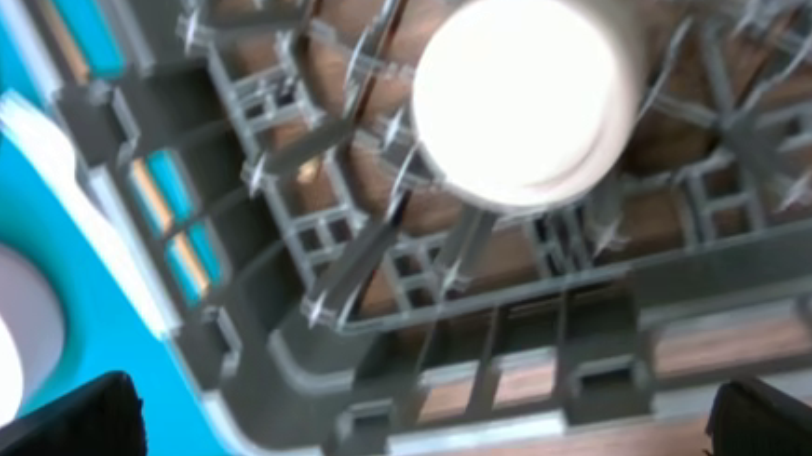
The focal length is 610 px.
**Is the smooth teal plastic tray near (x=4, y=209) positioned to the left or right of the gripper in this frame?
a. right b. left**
b.

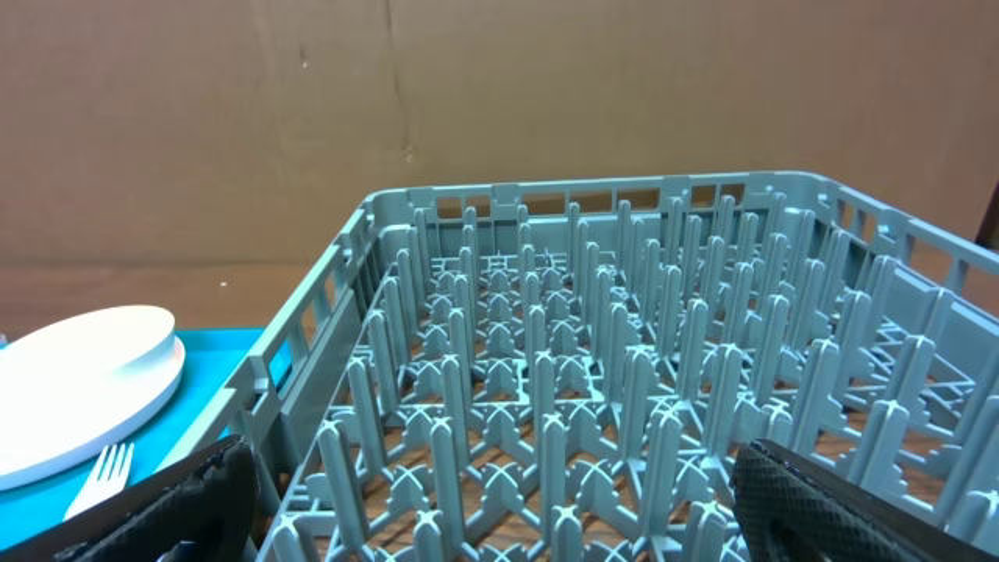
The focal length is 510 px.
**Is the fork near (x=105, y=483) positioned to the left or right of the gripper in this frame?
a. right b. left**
b.

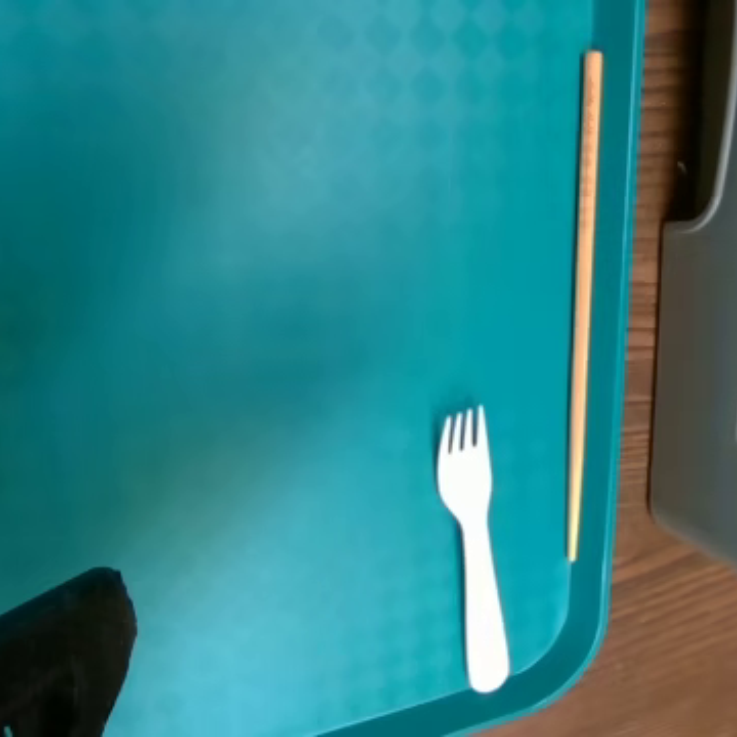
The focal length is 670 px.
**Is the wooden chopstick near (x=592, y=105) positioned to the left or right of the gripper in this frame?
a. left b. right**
b.

